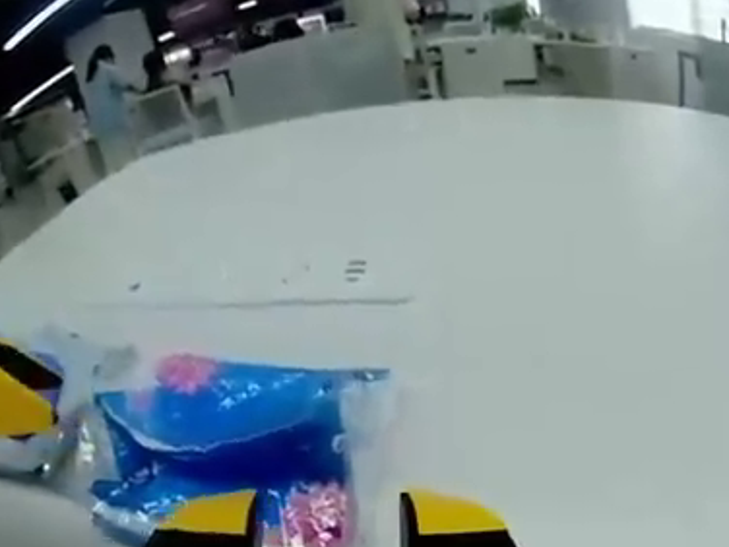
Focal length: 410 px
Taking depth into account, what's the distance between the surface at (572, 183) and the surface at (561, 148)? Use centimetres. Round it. 11cm.
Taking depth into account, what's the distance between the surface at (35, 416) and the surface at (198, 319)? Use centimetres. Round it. 19cm.
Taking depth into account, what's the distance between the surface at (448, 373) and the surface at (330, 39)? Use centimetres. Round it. 97cm.
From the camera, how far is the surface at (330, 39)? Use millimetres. 914mm.
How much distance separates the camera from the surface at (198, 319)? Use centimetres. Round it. 27cm.
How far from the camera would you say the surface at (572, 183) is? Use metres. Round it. 0.35m.
